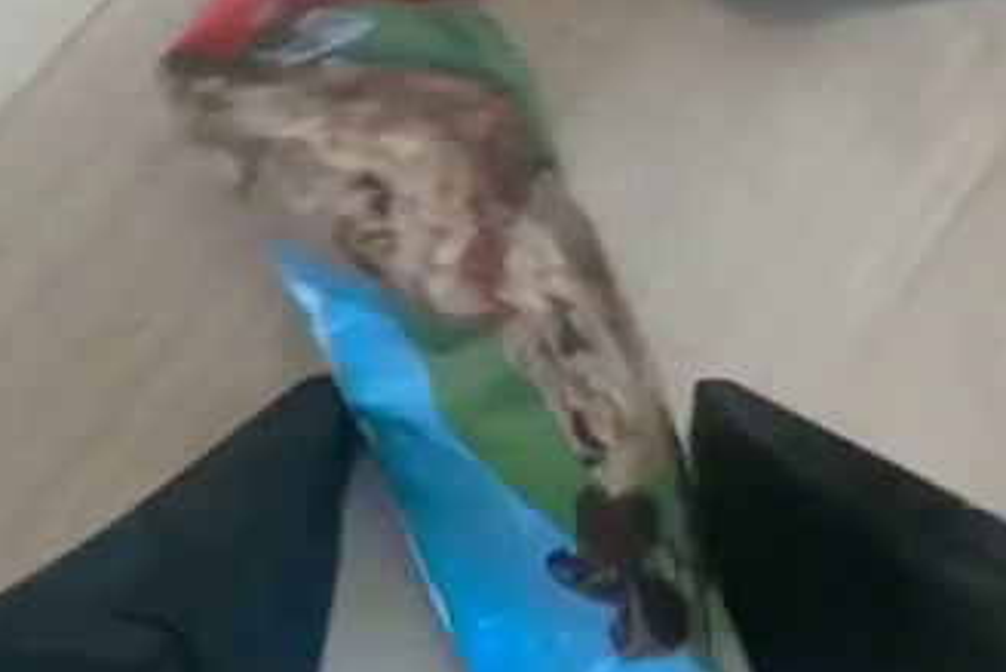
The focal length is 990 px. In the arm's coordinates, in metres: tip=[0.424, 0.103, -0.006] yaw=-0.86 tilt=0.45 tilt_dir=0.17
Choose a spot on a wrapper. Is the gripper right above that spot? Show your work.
Wrapper: at (507, 495)
Spot straight below the gripper: (522, 444)
Gap right in the picture: about -0.007 m
Gap up in the picture: about -0.002 m
Picture right, in the arm's axes = (cos(yaw), sin(yaw)) = (cos(-0.86), sin(-0.86)) = (0.652, -0.758)
Picture up, in the arm's axes = (-sin(yaw), cos(yaw)) = (0.758, 0.652)
Move = gap right * picture right + gap up * picture up = -0.007 * (0.652, -0.758) + (-0.002) * (0.758, 0.652) = (-0.006, 0.004) m
New position = tip + move = (0.424, 0.103) + (-0.006, 0.004) = (0.418, 0.107) m
Length of the move = sqrt((-0.006)^2 + 0.004^2) = 0.007 m
Lined up (within 0.02 m)? 0.007 < 0.02, so yes
